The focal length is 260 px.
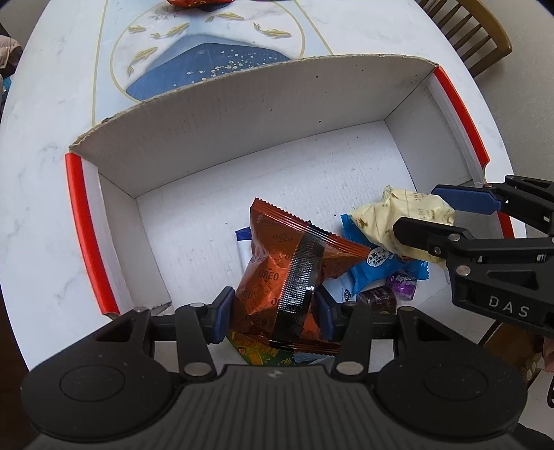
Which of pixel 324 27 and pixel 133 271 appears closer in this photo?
pixel 133 271

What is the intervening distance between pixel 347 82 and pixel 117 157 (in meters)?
0.17

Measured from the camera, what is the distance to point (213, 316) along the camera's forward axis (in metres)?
0.10

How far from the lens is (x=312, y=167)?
235mm

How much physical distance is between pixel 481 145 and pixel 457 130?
0.03 metres

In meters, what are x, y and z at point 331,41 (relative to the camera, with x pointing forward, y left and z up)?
(0.266, -0.075, 0.248)

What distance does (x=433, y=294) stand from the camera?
0.24m

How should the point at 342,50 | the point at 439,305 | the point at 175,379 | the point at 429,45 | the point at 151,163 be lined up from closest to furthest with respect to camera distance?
the point at 175,379 → the point at 151,163 → the point at 439,305 → the point at 342,50 → the point at 429,45

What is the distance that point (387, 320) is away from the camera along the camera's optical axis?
88mm

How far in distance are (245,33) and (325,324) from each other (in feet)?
1.07

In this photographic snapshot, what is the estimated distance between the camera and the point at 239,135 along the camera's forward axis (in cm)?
18.8

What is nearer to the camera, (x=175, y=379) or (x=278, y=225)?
(x=175, y=379)

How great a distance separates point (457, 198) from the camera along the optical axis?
157 millimetres

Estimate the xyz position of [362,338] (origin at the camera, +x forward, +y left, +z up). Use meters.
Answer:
(0.073, -0.028, -0.034)

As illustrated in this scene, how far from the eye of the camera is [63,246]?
196 mm

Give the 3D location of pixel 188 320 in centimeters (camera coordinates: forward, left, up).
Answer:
(8.7, 3.1, -3.2)

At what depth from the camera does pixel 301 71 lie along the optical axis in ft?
0.46

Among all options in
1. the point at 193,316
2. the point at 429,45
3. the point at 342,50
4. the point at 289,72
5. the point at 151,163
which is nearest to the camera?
the point at 193,316

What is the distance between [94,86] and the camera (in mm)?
218

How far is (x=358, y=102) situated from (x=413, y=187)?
113mm

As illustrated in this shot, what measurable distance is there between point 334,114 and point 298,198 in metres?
0.08

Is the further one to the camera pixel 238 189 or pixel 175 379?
pixel 238 189

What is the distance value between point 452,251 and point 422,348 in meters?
0.07
